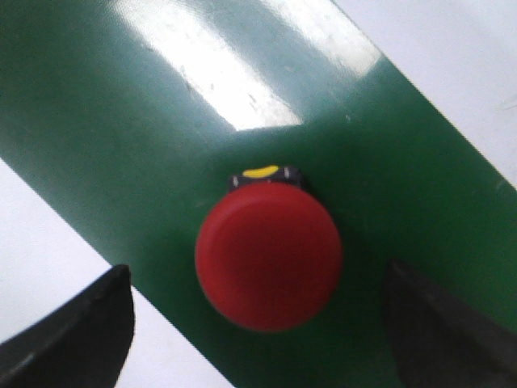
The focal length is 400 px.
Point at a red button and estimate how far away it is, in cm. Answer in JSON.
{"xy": [269, 255], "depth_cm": 11.1}
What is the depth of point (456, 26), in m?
0.23
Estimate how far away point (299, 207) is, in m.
0.11
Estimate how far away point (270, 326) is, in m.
0.11
